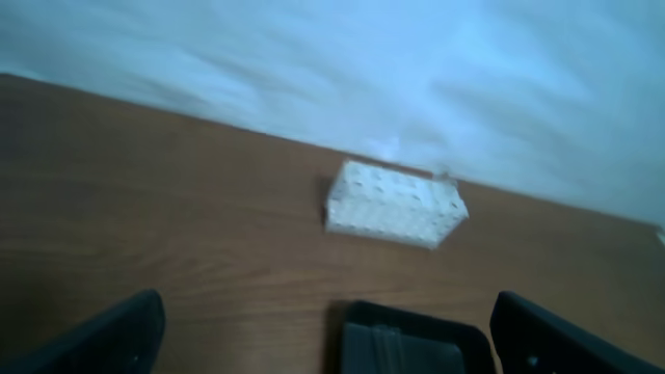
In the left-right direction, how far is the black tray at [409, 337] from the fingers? 8.9 cm right
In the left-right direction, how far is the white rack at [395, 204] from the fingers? 7.2 cm right
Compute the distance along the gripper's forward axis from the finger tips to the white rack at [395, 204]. about 32.7 cm
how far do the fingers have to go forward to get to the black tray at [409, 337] about 21.8 cm
